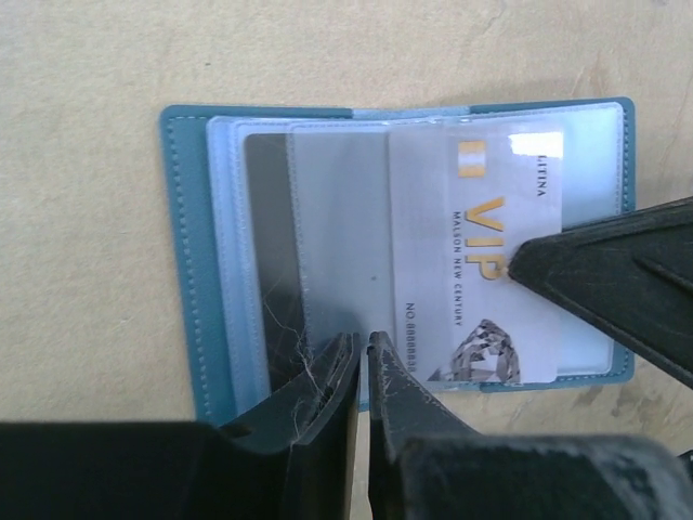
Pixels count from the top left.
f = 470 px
[request] Which one's further back, pixel (302, 441) or pixel (679, 219)?
[reply] pixel (679, 219)
[request] Estimate the distance from the camera to pixel (146, 315). Use meters. Number only.
[reply] 0.140
[request] how far away is pixel (147, 166) from the camera in this shot
Use meters. Number only.
[reply] 0.136
[request] Is pixel (17, 25) at a shallower depth than pixel (521, 379)? Yes or no?
[reply] Yes.
